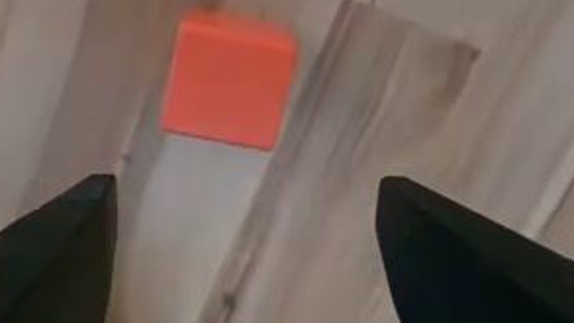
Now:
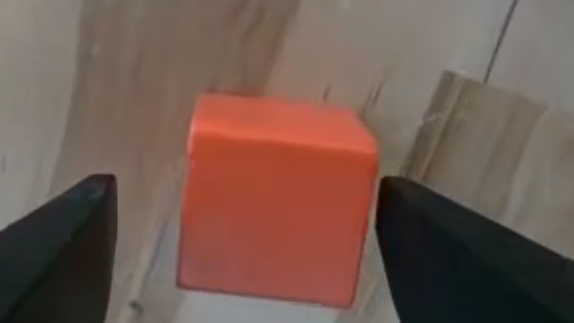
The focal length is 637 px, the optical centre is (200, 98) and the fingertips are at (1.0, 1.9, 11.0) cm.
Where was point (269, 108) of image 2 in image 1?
[224, 17]
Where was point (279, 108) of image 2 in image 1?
[230, 18]
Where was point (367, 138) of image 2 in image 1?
[292, 42]
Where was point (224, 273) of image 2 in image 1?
[194, 122]
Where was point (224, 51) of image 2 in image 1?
out of view
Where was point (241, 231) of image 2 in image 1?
[202, 92]
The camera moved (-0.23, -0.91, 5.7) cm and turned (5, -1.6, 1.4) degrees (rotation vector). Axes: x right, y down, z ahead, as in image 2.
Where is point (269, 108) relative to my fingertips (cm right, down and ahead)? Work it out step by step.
Same point in image 1: (224, 17)
Lens distortion: small
Corrected for the turn = (224, 17) rotated by (-5, 1.6, -1.4) degrees = (240, 72)
Shift in y = 72 − 108 = -36 px
Pixels from centre = 72 − 98 = -26 px
Depth = (focal length × move down − pixels from centre × move ahead) / shift = (637 × (-0.91) − (-26) × 5.7) / (-36) = (-579.67 − (-148.2)) / (-36) = -431.47 / (-36) = 12.0 cm
Right of the camera = (x − centre x) × depth / focal length = (269 − 200) × 12.0 / 637 = 1.3 cm
Down from the camera = (y − centre y) × depth / focal length = (108 − 98) × 12.0 / 637 = 0.2 cm
Offset = (right, down, depth) − fingertips = (1.3, 0.2, 12.0) − (1.0, 1.9, 11.0) = (0.3, -1.7, 1.0) cm
Between the fingers? no
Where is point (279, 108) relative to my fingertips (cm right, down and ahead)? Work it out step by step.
Same point in image 1: (230, 18)
Lens distortion: small
Corrected for the turn = (230, 18) rotated by (-5, 1.6, -1.4) degrees = (246, 73)
Shift in y = 73 − 108 = -35 px
Pixels from centre = 73 − 98 = -25 px
Depth = (focal length × move down − pixels from centre × move ahead) / shift = (637 × (-0.91) − (-25) × 5.7) / (-35) = (-579.67 − (-142.5)) / (-35) = -437.17 / (-35) = 12.5 cm
Right of the camera = (x − centre x) × depth / focal length = (279 − 200) × 12.5 / 637 = 1.6 cm
Down from the camera = (y − centre y) × depth / focal length = (108 − 98) × 12.5 / 637 = 0.2 cm
Offset = (right, down, depth) − fingertips = (1.6, 0.2, 12.5) − (1.0, 1.9, 11.0) = (0.6, -1.7, 1.5) cm
Between the fingers? no
